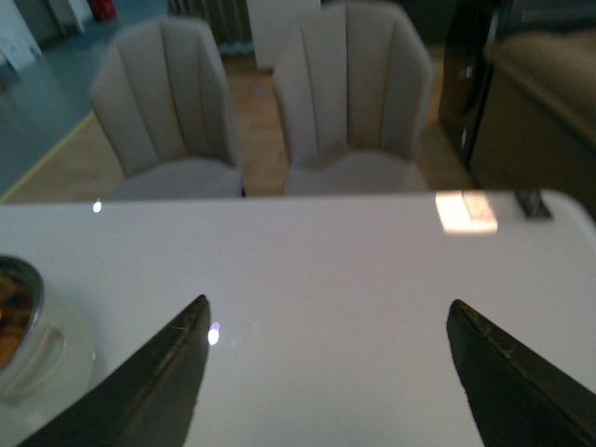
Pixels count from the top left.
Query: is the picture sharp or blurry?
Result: a bit blurry
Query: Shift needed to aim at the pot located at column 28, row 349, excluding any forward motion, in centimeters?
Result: left 27 centimeters, then down 21 centimeters
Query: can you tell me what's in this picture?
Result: a gripper's two dark fingers reach over a mostly bare white table, with a pale rounded container at the left edge and two grey chairs on the far side.
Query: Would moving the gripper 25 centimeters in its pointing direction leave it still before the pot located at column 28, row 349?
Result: no
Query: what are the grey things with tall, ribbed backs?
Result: chairs
